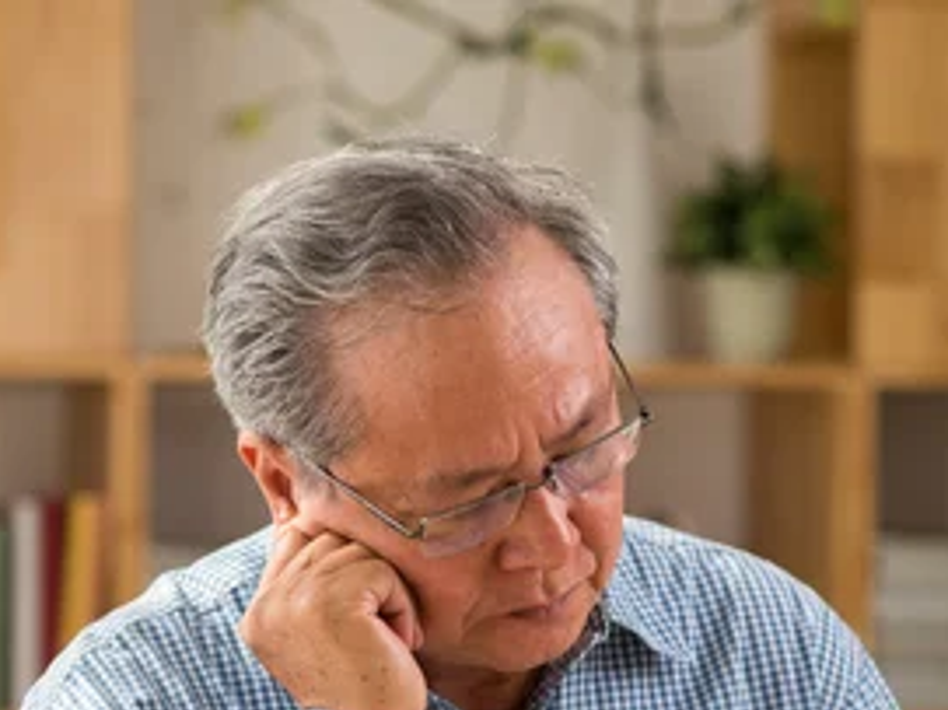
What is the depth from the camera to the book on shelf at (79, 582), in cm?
645.8
